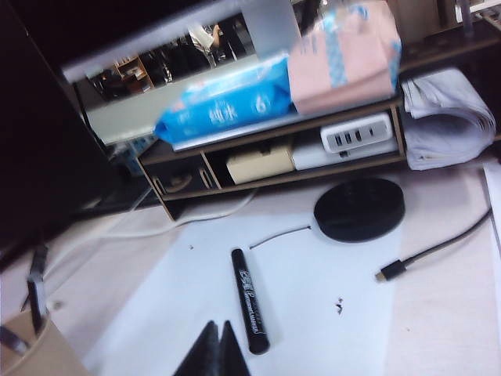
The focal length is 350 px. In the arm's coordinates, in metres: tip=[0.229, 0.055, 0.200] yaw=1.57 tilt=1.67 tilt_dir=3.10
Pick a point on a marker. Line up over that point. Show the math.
Marker: pixel (250, 300)
Going straight down, the gripper lands: below the picture
Error right in the picture ≈ -0.060 m
Error up in the picture ≈ 0.192 m
Picture right, in the arm's axes = (cos(yaw), sin(yaw)) = (cos(1.57), sin(1.57)) = (0.001, 1.000)
Picture up, in the arm's axes = (-sin(yaw), cos(yaw)) = (-1.000, 0.001)
Move = error right × picture right + error up × picture up = -0.060 × (0.001, 1.000) + 0.192 × (-1.000, 0.001) = (-0.192, -0.060) m
Target = tip + move = (0.229, 0.055) + (-0.192, -0.060) = (0.037, -0.005) m
Distance to move = √((-0.192)² + (-0.060)²) = 0.201 m
Lined up to begin with (within 0.02 m)? 0.201 ≥ 0.02, so no
